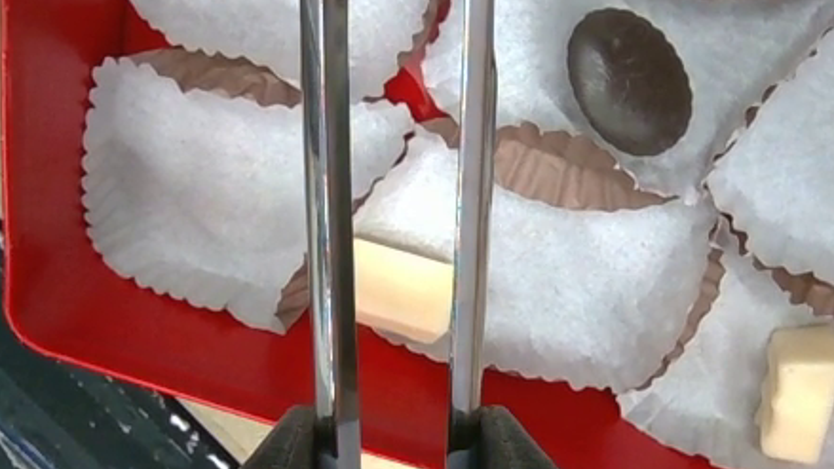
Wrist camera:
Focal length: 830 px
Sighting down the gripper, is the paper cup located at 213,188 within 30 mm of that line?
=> Nope
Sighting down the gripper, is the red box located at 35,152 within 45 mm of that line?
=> Nope
